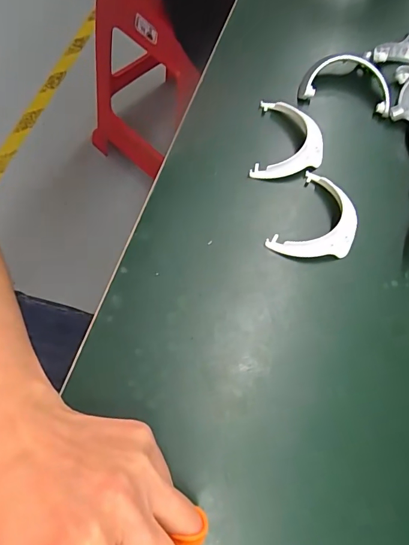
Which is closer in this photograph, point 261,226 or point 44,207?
point 261,226

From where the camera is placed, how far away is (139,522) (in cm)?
16.4

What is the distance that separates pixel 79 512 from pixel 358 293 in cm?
20.8

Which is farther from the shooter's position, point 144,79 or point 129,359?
point 144,79

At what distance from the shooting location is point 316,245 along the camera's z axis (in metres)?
0.274

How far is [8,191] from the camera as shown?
1.254m

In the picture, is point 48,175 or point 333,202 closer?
point 333,202

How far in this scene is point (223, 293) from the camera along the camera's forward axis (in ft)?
0.890

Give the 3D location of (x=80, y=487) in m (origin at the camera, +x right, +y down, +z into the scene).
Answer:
(-0.049, 0.085, 0.165)

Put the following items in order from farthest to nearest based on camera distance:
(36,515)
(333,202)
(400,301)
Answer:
(333,202) → (400,301) → (36,515)

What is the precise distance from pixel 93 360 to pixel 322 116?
0.254 metres

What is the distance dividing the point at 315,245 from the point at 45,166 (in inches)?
44.82

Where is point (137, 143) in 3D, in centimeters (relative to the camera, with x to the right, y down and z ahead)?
(-17.8, -34.5, 111.1)

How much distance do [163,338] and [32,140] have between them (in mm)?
1138

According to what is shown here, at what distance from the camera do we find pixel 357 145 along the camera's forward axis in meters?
0.332

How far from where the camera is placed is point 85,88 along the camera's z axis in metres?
1.184

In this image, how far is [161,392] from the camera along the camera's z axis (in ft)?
0.792

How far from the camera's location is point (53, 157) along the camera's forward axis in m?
1.220

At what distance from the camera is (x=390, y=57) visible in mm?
353

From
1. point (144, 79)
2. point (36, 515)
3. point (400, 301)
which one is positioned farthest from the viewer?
point (144, 79)

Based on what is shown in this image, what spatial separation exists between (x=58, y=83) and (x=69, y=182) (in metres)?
0.297

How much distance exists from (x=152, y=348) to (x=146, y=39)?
736mm

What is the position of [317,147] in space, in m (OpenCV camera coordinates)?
(0.083, -0.092, 0.306)
